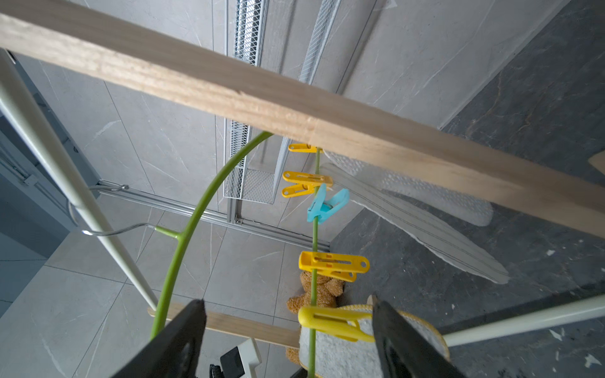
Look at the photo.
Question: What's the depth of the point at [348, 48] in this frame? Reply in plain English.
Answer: The distance from the camera to the point at [348, 48] is 14.7 inches.

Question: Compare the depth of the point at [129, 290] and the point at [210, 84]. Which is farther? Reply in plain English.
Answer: Comparing how far the point at [129, 290] and the point at [210, 84] are from the camera, the farther is the point at [129, 290].

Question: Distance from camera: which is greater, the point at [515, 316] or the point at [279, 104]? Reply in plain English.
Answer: Given the point at [515, 316] and the point at [279, 104], the farther one from the lens is the point at [515, 316].

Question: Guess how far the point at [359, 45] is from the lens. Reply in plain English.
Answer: The camera is separated from the point at [359, 45] by 14.5 inches.

